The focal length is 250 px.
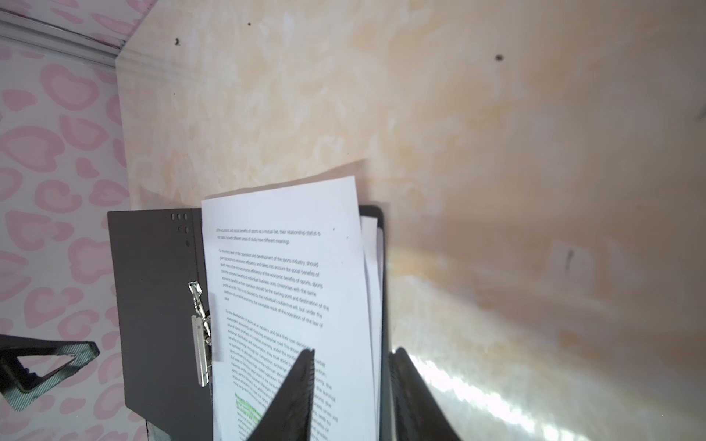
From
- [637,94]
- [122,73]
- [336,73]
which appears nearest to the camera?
[637,94]

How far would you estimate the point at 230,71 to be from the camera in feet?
0.680

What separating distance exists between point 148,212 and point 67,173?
0.997 feet

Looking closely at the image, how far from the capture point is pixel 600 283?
8.0 centimetres

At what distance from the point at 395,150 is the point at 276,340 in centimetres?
16.7

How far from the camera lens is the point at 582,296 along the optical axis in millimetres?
83

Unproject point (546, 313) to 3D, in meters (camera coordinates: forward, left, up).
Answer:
(0.090, -0.071, -0.032)

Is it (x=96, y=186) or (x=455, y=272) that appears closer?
(x=455, y=272)

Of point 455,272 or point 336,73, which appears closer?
point 455,272

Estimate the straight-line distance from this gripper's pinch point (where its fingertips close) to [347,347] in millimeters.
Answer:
61

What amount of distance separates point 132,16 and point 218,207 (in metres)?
0.380

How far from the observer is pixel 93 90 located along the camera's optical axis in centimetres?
48.3

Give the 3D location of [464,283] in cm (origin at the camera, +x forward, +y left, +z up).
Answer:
(10.7, -4.9, -2.5)

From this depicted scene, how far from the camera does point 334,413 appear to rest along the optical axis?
165 millimetres

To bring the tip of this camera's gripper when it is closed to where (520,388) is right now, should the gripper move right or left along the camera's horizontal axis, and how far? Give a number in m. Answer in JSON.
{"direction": "right", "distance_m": 0.068}

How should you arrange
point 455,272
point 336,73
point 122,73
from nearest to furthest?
point 455,272
point 336,73
point 122,73

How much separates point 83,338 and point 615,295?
31.53 inches

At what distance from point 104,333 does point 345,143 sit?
71.7cm

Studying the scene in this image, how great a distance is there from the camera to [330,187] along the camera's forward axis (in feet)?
0.489

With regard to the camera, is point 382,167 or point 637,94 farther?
point 382,167

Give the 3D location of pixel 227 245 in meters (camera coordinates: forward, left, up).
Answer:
(0.239, 0.119, -0.022)

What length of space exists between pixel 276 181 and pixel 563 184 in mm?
162

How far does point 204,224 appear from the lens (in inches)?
10.64

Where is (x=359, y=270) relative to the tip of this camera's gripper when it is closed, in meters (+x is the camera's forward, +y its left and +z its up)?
(0.045, -0.006, 0.024)

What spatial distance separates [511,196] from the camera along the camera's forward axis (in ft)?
0.305

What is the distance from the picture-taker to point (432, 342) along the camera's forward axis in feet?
0.388

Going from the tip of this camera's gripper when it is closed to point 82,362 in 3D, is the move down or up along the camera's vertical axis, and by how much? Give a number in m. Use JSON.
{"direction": "down", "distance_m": 0.076}
